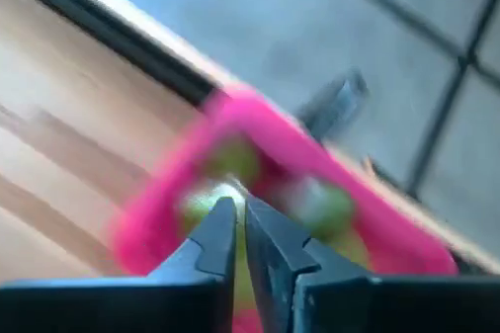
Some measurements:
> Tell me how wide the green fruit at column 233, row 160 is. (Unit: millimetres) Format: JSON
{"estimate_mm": 26}
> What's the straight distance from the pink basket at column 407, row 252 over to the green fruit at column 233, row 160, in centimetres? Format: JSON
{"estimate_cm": 14}
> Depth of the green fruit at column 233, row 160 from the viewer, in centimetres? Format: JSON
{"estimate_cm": 21}
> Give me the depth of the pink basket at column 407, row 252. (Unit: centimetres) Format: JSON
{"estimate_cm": 22}
